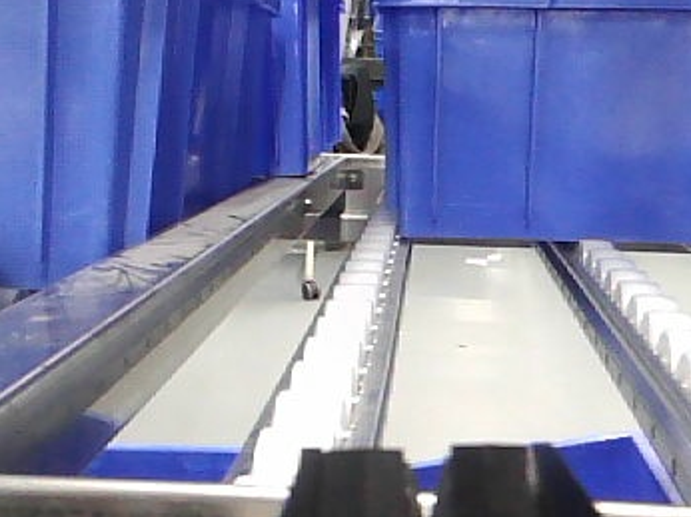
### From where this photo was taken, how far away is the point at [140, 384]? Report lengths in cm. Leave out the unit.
38.0

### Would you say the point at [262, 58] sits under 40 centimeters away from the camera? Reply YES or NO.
NO

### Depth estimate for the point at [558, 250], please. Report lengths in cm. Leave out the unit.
70.3

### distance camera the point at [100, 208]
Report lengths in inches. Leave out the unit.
18.3

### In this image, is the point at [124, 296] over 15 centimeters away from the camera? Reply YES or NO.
YES

